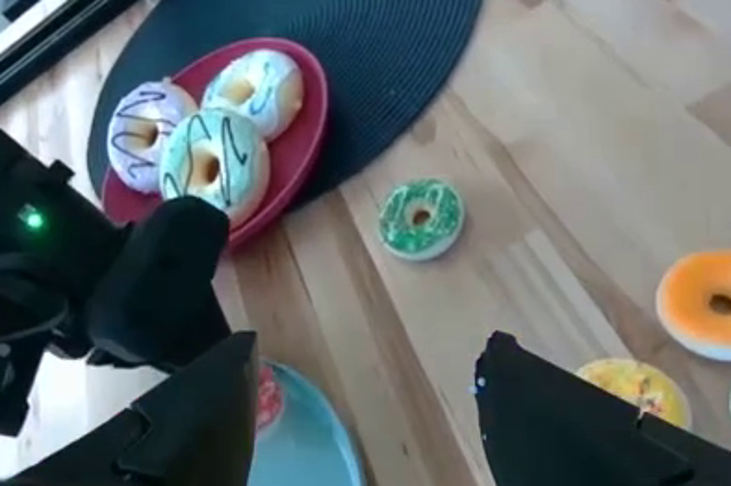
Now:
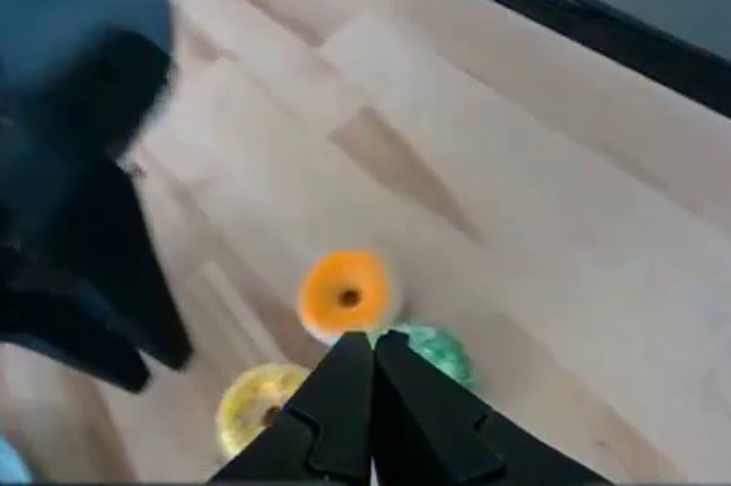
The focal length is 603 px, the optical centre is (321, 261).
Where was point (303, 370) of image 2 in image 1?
[660, 374]
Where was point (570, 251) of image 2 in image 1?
out of view
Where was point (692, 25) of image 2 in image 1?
out of view
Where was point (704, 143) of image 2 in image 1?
out of view
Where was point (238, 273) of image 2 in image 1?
[570, 251]
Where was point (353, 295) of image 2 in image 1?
[728, 302]
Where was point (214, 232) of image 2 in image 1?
[540, 201]
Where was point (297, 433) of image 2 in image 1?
on the gripper
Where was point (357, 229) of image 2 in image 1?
[725, 223]
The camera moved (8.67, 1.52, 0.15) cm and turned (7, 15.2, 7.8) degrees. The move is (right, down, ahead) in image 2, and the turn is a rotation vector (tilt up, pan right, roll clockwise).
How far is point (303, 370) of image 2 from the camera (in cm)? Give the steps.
Match in image 1: (660, 374)
Lens distortion: small
With the camera's turn undone = (660, 374) rotated by (-7, -15.2, -7.8) degrees = (494, 403)
Parallax in x = 494 − 303 = 191 px
Pixels from centre = 494 − 321 = 173 px
Depth = (focal length × move right − pixels from centre × move ahead) / parallax = (603 × 8.67 − 173 × 0.15) / 191 = (5228.01 − 25.95) / 191 = 5202.06 / 191 = 27.2 cm
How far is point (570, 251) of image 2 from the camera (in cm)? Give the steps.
Match in image 1: out of view, so can't triangulate
Depth ≈ 26.7 cm
